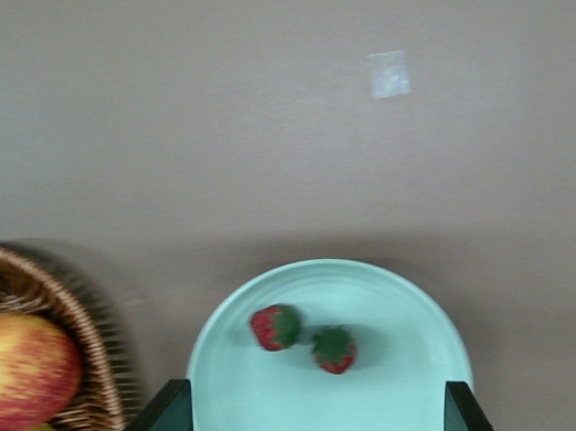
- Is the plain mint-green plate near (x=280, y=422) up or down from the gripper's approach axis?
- Down
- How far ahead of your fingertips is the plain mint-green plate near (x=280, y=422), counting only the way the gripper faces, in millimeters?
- Approximately 147 millimeters
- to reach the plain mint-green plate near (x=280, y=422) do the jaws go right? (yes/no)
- No
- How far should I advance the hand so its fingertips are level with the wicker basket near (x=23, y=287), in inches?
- Approximately 5.3 inches
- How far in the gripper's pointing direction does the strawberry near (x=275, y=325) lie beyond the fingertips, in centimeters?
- Approximately 11.7 centimeters
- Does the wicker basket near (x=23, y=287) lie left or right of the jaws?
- Left
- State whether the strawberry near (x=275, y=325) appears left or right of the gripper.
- Left
